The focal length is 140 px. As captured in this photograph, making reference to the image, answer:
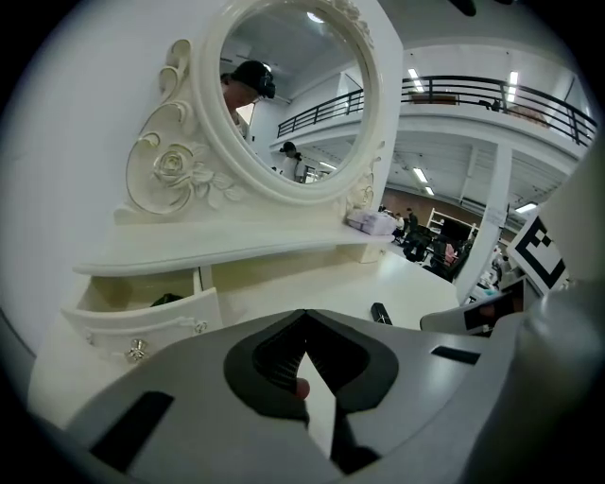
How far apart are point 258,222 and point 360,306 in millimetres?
262

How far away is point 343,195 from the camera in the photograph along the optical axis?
1.330ft

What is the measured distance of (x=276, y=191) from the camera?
0.909ft

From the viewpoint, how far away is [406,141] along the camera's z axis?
230.3cm

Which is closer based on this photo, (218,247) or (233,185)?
(218,247)

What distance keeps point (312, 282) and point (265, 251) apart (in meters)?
0.137

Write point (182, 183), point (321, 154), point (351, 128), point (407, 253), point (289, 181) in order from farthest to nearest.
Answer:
point (321, 154) → point (407, 253) → point (351, 128) → point (289, 181) → point (182, 183)

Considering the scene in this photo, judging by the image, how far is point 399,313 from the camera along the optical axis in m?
0.236

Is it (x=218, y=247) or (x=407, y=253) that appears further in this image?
(x=407, y=253)

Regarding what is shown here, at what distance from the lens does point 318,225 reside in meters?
0.388

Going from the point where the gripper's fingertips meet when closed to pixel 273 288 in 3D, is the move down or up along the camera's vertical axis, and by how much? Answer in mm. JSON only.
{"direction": "down", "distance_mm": 32}

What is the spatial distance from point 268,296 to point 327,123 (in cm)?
460.9

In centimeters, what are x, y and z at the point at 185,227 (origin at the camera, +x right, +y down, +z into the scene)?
(-19.7, -2.3, 19.7)

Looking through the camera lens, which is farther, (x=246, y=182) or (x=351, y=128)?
(x=351, y=128)

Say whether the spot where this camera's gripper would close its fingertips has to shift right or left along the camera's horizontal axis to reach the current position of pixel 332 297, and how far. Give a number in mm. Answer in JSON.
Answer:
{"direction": "right", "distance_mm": 44}

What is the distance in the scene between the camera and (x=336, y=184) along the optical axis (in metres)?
0.365

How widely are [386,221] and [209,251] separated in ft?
1.478

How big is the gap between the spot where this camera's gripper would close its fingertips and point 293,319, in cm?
2.8

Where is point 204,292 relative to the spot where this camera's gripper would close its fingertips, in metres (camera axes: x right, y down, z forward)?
(-0.099, -0.006, 0.001)

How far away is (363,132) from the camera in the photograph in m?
0.387

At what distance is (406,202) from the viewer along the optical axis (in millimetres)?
4366

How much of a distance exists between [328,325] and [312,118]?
5.777m

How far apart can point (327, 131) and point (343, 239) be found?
14.293 ft

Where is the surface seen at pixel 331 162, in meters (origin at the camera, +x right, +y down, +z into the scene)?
(0.813, -2.392, 3.952)

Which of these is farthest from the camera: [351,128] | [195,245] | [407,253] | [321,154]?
[321,154]

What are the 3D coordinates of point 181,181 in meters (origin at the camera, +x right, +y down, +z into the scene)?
(-0.189, -0.092, 0.172)

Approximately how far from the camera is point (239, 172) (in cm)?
22.3
